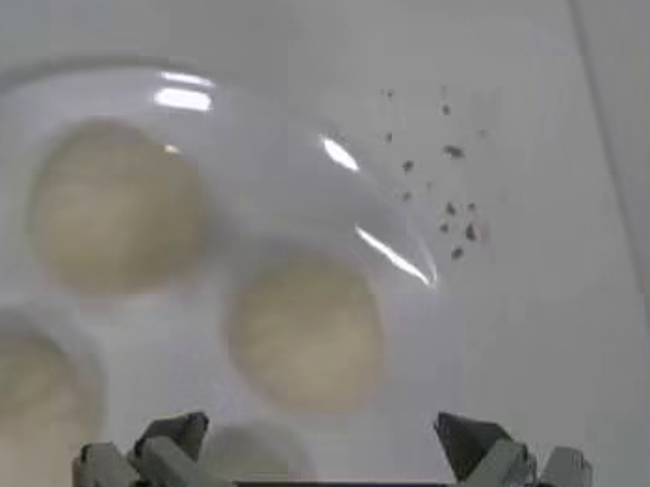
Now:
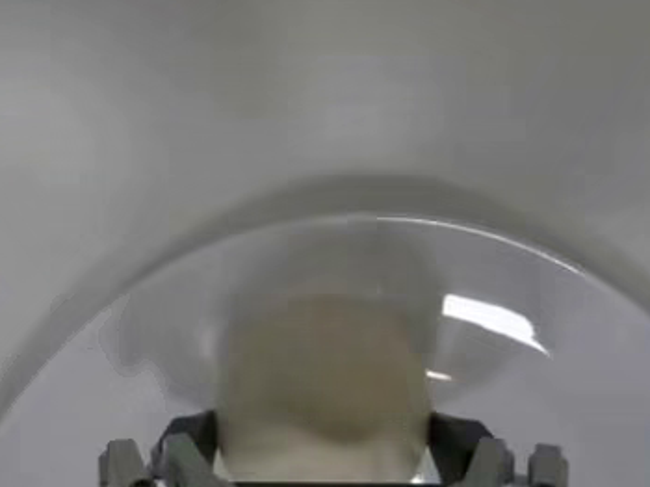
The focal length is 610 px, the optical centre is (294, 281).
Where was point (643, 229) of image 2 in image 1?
[326, 99]
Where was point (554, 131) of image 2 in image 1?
[259, 33]
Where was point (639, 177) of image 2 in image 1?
[319, 65]
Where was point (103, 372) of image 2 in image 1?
out of view
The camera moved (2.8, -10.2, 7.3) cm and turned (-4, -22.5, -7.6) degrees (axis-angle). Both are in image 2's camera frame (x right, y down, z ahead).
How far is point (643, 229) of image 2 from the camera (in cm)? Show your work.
Match in image 1: (326, 99)
Lens distortion: small
Corrected for the turn = (326, 99) rotated by (4, 22.5, 7.6) degrees = (621, 51)
Parallax in y = 51 − 229 = -178 px
Pixels from centre = 51 − 281 = -230 px
Depth = (focal length × move down − pixels from centre × move ahead) / parallax = (610 × (-10.2) − (-230) × 7.3) / (-178) = (-6222 − (-1679)) / (-178) = -4543 / (-178) = 25.5 cm
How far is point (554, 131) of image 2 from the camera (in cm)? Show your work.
Match in image 1: (259, 33)
Lens distortion: small
Corrected for the turn = (259, 33) rotated by (4, 22.5, 7.6) degrees = (550, -24)
Parallax in y = -24 − 131 = -155 px
Pixels from centre = -24 − 281 = -305 px
Depth = (focal length × move down − pixels from centre × move ahead) / parallax = (610 × (-10.2) − (-305) × 7.3) / (-155) = (-6222 − (-2226.5)) / (-155) = -3995.5 / (-155) = 25.8 cm
